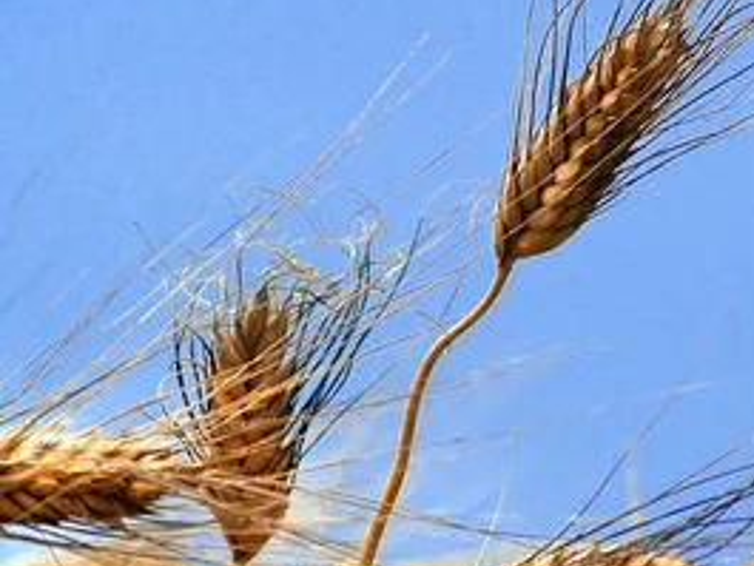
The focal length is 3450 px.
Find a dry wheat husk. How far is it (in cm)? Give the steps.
Position in the image: (248, 422)
Edges: (243, 561), (257, 288)
Size in the image = sqrt((257 - 243)^2 + (561 - 288)^2) = 273 px
True size ≈ 6.0 cm
Depth = focal length * true size / size in the image = 3450 * 6.0 / 273 = 75.8 cm
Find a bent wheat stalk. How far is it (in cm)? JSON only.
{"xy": [394, 499], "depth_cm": 74.8}
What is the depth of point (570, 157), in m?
0.761
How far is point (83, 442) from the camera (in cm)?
68.9
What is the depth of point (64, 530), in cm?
67.9
